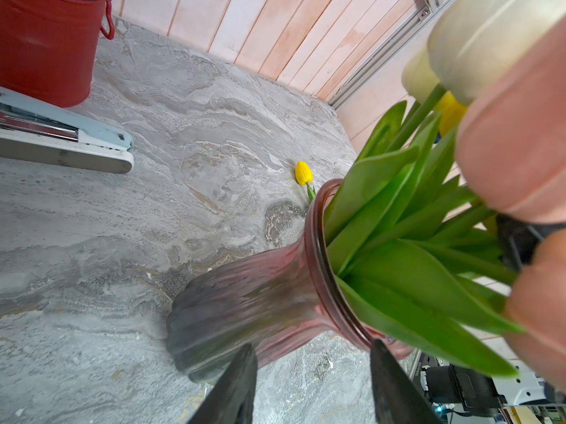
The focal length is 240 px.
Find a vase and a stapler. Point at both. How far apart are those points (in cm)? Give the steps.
Vase: pixel (269, 299), depth ≈ 15.4 cm
Stapler: pixel (50, 125), depth ≈ 20.9 cm
Gap in the image plane ≈ 23.9 cm
Depth gap = 20.9 - 15.4 = 5.5 cm
Straight-line distance = √(gap in the image plane² + depth gap²) = √(23.9² + 5.5²) = 24.5 cm
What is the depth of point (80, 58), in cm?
21.6
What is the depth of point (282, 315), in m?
0.15
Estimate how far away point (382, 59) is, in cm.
71.0
